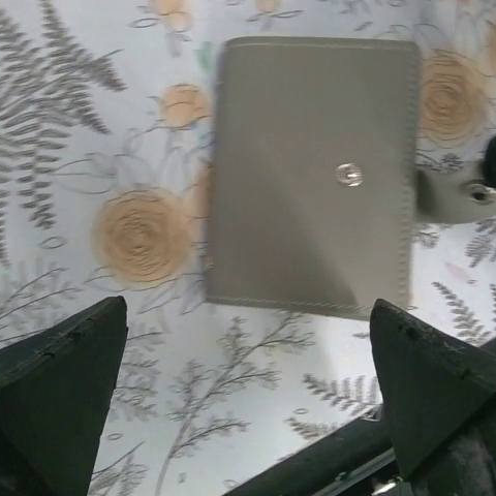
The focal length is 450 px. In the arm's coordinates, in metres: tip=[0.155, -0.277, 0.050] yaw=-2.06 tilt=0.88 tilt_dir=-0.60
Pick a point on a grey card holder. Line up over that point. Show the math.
Grey card holder: at (314, 169)
Going straight down, the gripper lands at: (233, 298)
Gap right in the image ≈ 0.031 m
Gap up in the image ≈ 0.052 m
Image right, in the arm's axes = (cos(yaw), sin(yaw)) = (cos(-2.06), sin(-2.06)) = (-0.470, -0.883)
Image up, in the arm's axes = (-sin(yaw), cos(yaw)) = (0.883, -0.470)
Move = gap right × image right + gap up × image up = 0.031 × (-0.470, -0.883) + 0.052 × (0.883, -0.470) = (0.031, -0.052) m
New position = tip + move = (0.155, -0.277) + (0.031, -0.052) = (0.186, -0.329) m
Distance to move = √(0.031² + (-0.052)²) = 0.061 m
Lined up to begin with (within 0.02 m)? 0.061 ≥ 0.02, so no
